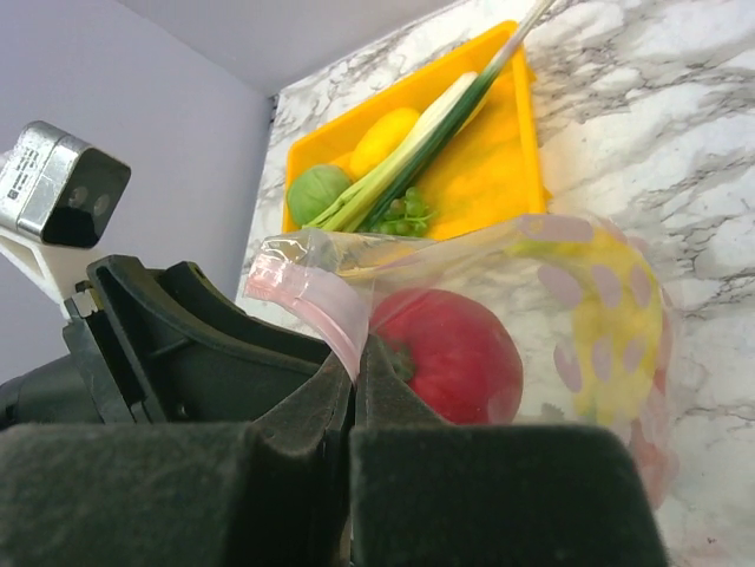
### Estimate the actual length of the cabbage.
I'd say 89 mm.

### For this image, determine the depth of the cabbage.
About 605 mm.

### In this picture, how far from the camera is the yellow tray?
Maybe 534 mm.

